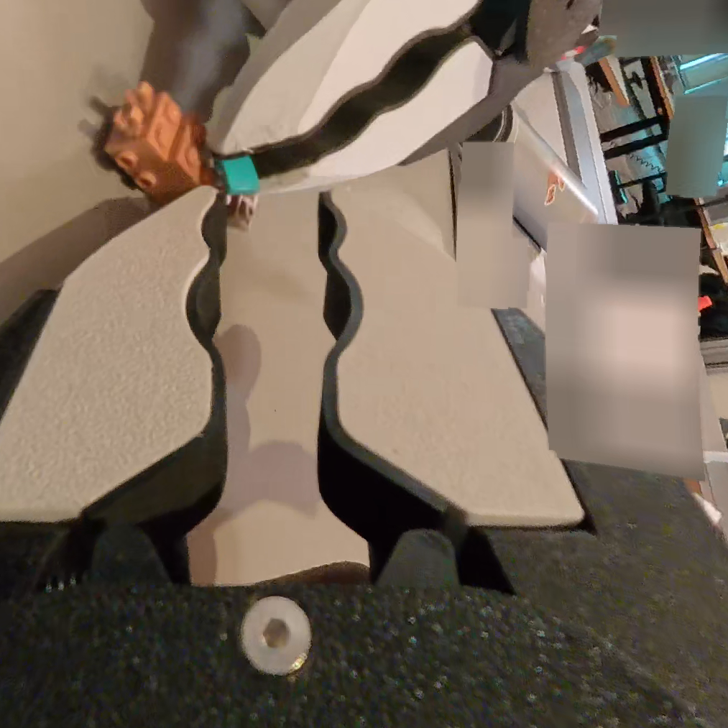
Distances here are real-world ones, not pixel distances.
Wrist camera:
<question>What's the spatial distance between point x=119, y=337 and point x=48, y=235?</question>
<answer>Approximately 55 millimetres.</answer>
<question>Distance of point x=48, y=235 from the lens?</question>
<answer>Approximately 117 millimetres.</answer>
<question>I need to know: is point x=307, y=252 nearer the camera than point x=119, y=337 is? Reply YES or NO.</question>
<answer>NO.</answer>
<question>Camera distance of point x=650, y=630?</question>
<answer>Approximately 66 millimetres.</answer>
